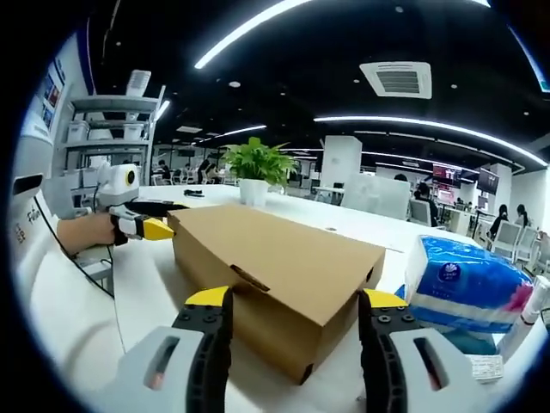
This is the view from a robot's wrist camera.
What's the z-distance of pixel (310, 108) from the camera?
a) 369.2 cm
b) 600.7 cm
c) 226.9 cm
a
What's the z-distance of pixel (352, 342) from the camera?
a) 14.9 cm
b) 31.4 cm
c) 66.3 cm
a
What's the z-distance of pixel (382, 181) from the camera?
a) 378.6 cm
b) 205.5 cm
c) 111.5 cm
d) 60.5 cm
c
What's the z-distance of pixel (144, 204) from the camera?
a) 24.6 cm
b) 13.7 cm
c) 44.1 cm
a
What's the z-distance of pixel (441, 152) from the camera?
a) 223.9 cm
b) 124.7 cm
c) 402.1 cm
c
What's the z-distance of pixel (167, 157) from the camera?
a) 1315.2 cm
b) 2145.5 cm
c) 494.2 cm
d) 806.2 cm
c
